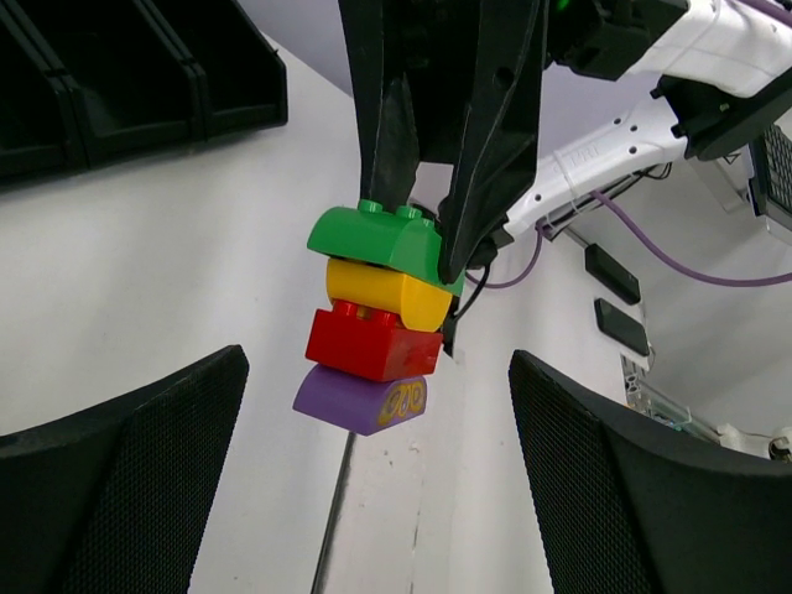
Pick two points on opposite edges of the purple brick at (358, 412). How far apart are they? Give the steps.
Physical span ≈ 1.9 cm
Edge pixels: (356, 433), (362, 379)
Span in pixels = √((362 - 356)² + (433 - 379)²) = 54 px
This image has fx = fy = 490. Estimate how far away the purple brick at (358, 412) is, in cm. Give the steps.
Distance = focal length × physical span / span in pixels = 490 × 1.9 / 54 = 17.2 cm
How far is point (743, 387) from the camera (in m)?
1.464
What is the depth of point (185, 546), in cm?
11.0
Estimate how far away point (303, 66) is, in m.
0.706
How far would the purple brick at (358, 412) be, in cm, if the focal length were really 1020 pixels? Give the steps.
Distance = focal length × physical span / span in pixels = 1020 × 1.9 / 54 = 35.9 cm
